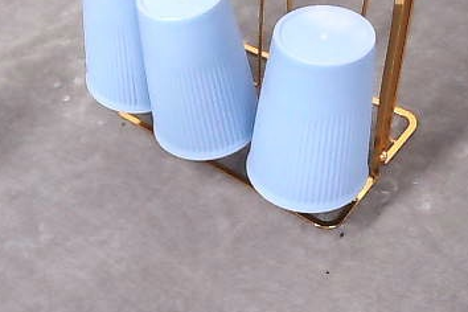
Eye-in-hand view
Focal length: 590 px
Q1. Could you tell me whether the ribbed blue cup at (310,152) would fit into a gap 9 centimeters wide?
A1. yes

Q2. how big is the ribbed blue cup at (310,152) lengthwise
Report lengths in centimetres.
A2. ~12.3 centimeters

